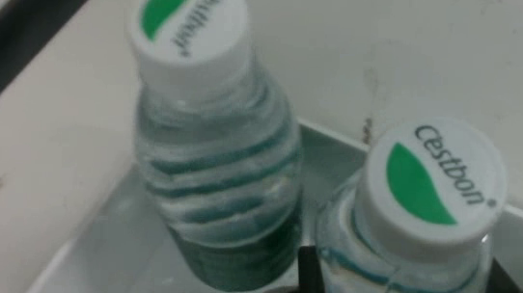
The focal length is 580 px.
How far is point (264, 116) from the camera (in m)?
0.17
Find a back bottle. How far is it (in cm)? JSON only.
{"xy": [217, 181], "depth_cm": 18.5}
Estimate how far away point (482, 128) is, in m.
0.33
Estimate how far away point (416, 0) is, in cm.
37.4
